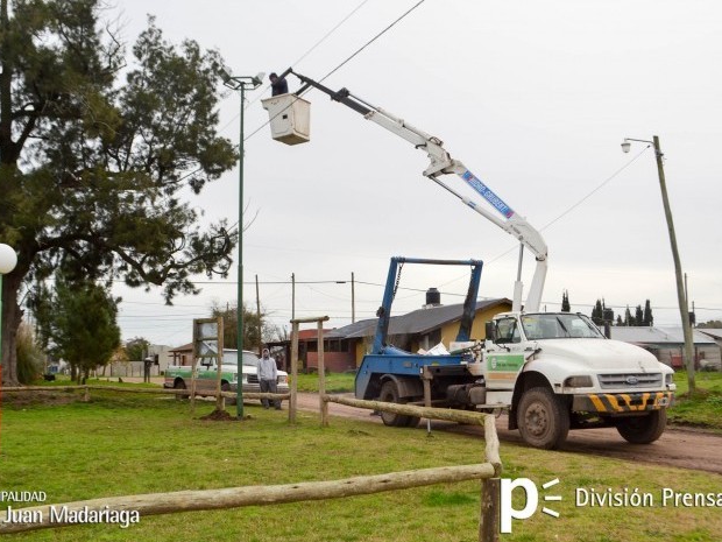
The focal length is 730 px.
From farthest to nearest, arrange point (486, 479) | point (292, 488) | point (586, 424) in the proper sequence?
point (586, 424)
point (486, 479)
point (292, 488)

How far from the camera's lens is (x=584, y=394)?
35.7 ft

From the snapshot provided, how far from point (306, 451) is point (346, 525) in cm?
436

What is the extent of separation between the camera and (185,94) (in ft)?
78.0

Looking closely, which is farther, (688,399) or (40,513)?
(688,399)

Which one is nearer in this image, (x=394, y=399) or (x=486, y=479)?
(x=486, y=479)

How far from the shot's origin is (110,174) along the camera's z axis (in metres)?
20.9

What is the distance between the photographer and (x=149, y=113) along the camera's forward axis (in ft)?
75.8

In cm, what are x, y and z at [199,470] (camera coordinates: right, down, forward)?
(-199, 245, 891)

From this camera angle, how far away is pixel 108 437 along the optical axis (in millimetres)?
12959

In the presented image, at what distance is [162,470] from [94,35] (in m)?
18.2

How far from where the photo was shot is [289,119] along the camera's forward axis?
530 inches

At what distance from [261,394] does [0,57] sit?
13.7 meters

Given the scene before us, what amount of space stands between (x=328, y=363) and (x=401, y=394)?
127 ft

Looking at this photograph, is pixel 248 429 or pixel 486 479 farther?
pixel 248 429

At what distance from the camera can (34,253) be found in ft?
74.7

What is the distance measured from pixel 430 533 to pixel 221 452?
5367 mm

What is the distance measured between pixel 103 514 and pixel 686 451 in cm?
1031

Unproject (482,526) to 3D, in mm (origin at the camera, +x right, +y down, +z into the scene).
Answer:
(837, 1758, 5063)

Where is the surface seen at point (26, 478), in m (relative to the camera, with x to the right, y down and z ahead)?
(-4.00, 2.48, 8.56)

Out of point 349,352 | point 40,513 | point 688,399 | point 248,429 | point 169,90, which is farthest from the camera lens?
point 349,352

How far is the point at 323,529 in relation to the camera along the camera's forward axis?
239 inches

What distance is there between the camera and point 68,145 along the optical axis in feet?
74.4
